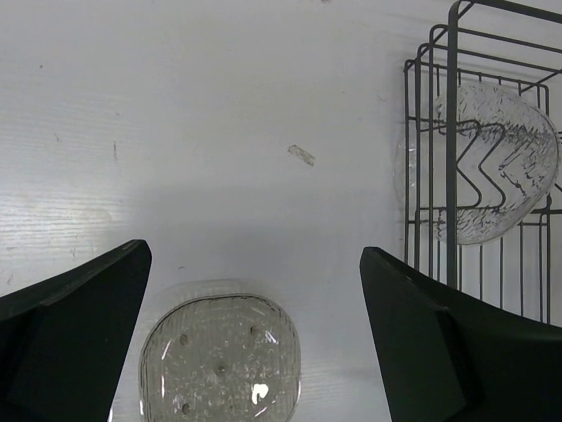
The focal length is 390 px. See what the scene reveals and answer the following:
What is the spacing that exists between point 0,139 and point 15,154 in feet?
0.051

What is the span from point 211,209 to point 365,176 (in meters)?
0.166

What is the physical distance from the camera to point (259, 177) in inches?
14.82

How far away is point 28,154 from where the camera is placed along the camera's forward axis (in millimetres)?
309

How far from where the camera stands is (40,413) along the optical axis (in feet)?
0.263

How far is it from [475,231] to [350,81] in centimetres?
19.4

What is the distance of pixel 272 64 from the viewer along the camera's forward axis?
15.11 inches

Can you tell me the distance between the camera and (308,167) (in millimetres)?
394

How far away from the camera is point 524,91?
0.495 meters

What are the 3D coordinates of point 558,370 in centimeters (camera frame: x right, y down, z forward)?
(3.5, 2.0, 5.0)

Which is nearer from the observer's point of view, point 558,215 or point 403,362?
point 403,362

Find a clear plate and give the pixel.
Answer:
[489,164]

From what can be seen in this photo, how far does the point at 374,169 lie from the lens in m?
0.420

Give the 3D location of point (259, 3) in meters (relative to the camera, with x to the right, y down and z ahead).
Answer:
(-0.021, -0.204, 0.381)

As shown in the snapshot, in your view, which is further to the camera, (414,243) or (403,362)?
(414,243)

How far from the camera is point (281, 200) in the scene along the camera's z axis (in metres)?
0.383

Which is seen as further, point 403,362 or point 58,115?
point 58,115

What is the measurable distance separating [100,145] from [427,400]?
1.047 feet
